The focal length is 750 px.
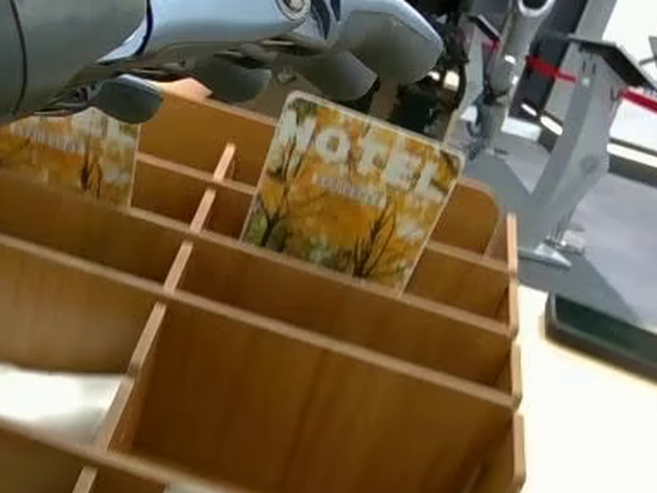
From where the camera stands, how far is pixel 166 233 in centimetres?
20.6

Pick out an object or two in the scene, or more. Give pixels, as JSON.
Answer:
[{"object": "hotel key card", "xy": [350, 193]}]

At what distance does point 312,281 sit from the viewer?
0.681 feet

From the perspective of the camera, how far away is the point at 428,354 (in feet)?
0.703

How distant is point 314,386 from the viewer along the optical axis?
19.6 cm

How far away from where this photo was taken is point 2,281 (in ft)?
0.619

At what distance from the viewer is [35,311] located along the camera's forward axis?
191 millimetres

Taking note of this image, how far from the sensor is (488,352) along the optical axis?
213 mm

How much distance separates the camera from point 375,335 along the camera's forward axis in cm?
21.3
